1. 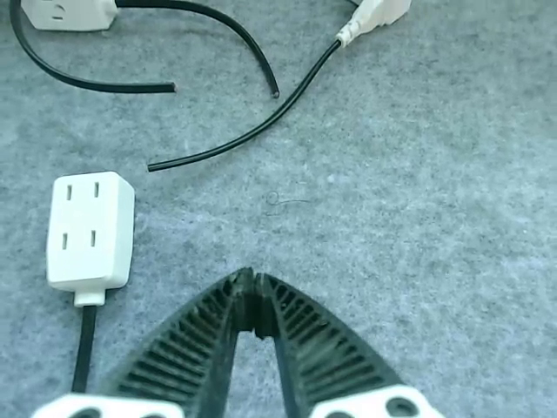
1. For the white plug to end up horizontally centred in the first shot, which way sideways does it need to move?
right
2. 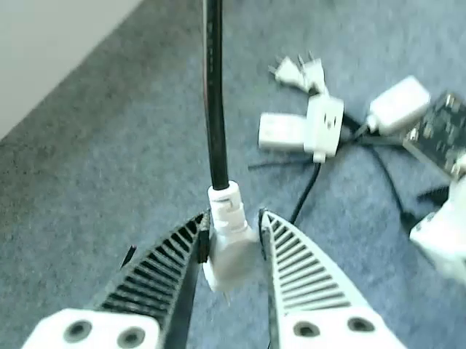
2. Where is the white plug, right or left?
right
